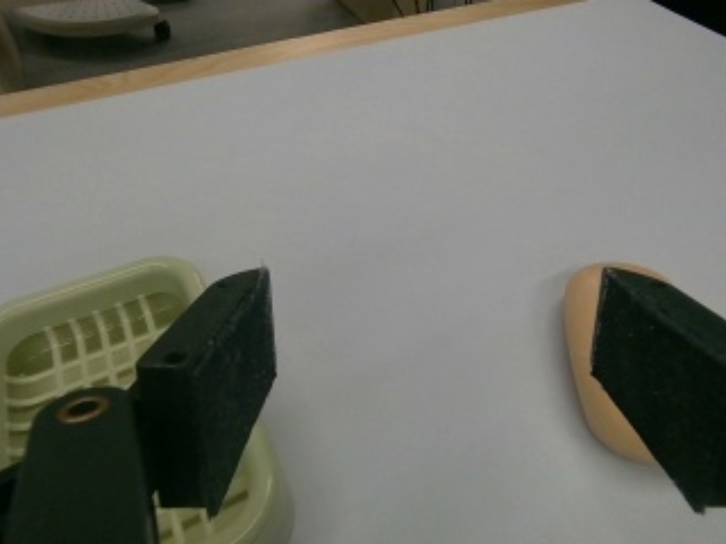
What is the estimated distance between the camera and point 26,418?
0.18 m

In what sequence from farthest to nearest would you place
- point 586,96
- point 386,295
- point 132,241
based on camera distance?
point 586,96 → point 132,241 → point 386,295

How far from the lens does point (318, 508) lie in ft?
0.57

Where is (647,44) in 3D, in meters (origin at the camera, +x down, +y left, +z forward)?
(-0.195, -0.244, 0.409)

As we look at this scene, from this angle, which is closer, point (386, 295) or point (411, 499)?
point (411, 499)

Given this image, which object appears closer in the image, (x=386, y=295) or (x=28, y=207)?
(x=386, y=295)

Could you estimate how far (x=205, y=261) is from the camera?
247 mm

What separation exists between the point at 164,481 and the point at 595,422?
16.2 centimetres

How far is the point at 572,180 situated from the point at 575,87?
11.3 cm

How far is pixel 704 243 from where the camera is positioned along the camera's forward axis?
257 mm

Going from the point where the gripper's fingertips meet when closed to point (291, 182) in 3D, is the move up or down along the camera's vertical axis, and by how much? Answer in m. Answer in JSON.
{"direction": "up", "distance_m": 0.059}

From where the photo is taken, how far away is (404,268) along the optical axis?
0.803 feet

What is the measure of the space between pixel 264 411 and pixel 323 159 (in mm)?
162

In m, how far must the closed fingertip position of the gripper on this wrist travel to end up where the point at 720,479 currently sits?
0.06

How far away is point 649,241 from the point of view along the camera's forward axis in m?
0.26

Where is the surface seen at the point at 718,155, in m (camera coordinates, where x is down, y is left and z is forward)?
(-0.076, -0.231, 0.308)

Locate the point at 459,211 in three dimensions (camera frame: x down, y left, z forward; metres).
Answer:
(-0.033, -0.054, 0.272)

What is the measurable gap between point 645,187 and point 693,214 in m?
0.03

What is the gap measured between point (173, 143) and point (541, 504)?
0.914ft

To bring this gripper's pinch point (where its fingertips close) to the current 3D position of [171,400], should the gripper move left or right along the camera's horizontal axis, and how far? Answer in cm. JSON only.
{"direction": "left", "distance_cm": 4.0}

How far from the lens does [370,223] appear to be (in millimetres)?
265

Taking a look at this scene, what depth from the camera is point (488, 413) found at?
196 mm

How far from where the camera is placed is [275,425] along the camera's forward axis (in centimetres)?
19.3

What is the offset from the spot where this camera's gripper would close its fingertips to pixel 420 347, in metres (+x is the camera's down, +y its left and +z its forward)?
(0.026, -0.011, 0.102)

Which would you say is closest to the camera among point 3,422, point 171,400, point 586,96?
point 171,400

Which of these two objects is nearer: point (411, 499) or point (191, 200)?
point (411, 499)

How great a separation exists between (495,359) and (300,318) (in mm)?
88
